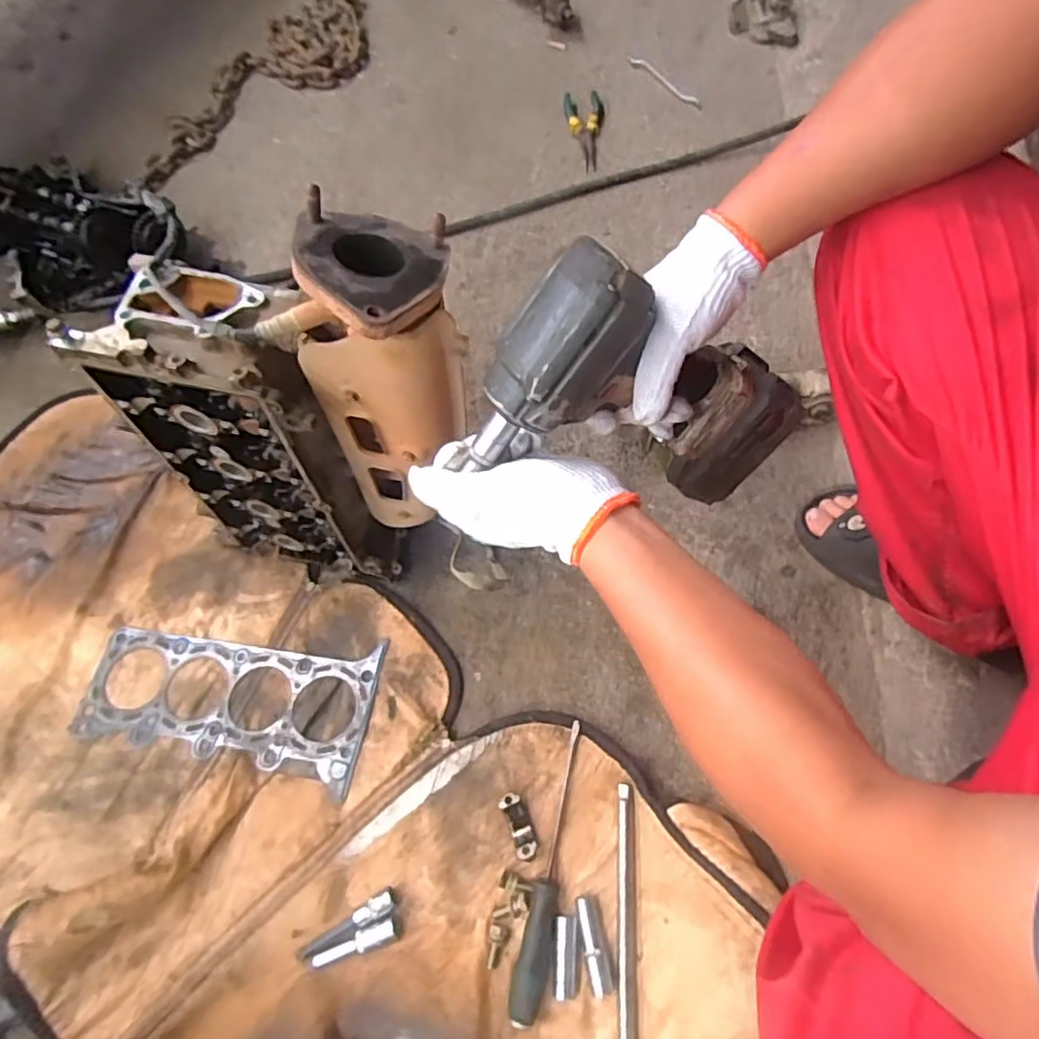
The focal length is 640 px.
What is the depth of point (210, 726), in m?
0.706
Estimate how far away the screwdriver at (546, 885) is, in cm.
61.7
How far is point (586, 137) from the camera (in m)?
1.112
